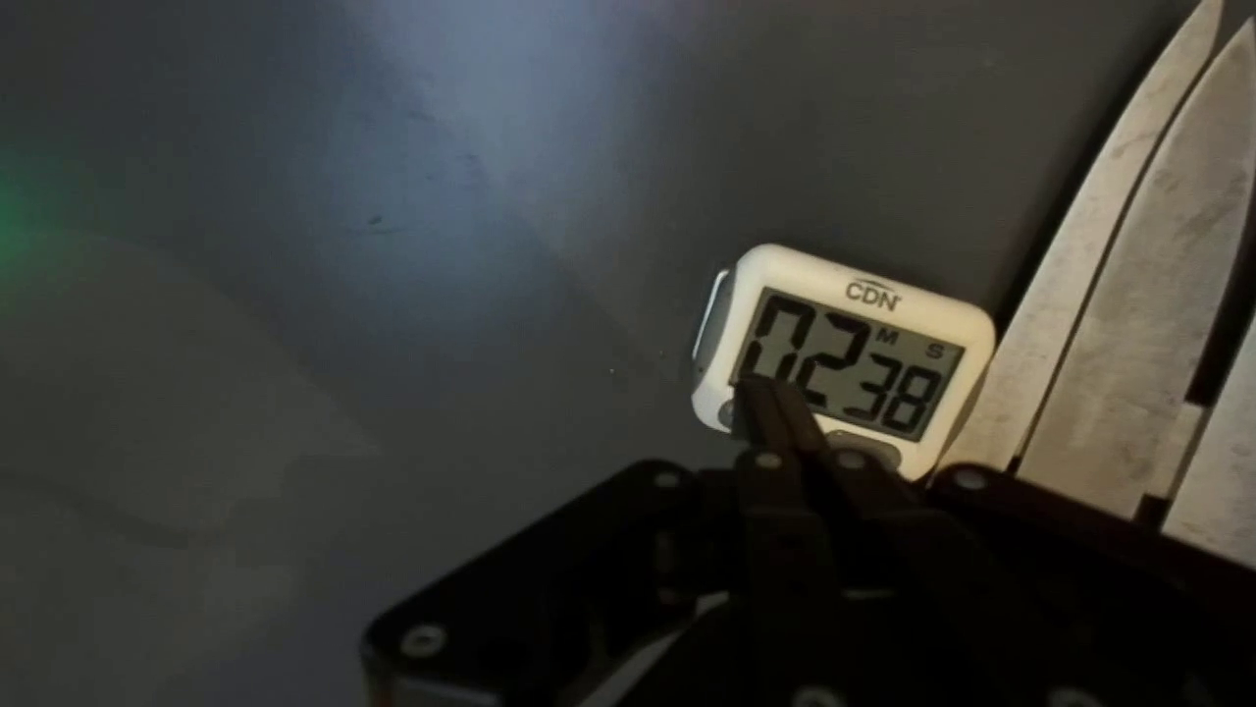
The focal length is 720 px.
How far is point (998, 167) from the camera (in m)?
0.221
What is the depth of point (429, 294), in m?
0.255
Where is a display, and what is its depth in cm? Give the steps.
Location: (869, 369)
Edges: (748, 335), (941, 396)
Size in pixels = √((941 − 748)² + (396 − 335)²) = 202 px
Real size ≈ 6.2 cm
Depth = focal length × real size ÷ size in pixels = 720 × 6.2 ÷ 202 = 22.1 cm
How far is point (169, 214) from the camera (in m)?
0.257
